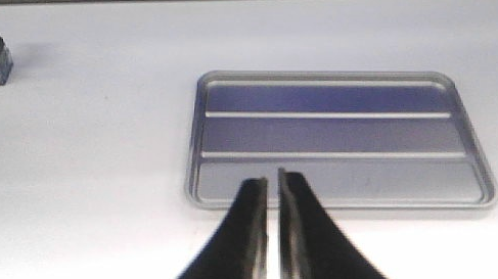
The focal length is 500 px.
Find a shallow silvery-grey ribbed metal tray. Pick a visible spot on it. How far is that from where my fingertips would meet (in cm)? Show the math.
Where the fingertips would meet: pixel (276, 214), depth ≈ 11.7 cm
Shallow silvery-grey ribbed metal tray: pixel (376, 139), depth ≈ 42.4 cm
Ahead = object depth - fingertip depth = 42.4 - 11.7 = 30.7 cm
Right of the fingertips ≈ 9.2 cm
Down from the fingertips ≈ 2.1 cm
Distance = √(ahead² + right² + down²) = √(30.7² + 9.2² + 2.1²) = 32.1 cm
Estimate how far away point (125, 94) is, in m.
0.459
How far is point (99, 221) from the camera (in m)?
0.367
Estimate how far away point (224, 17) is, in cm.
54.6
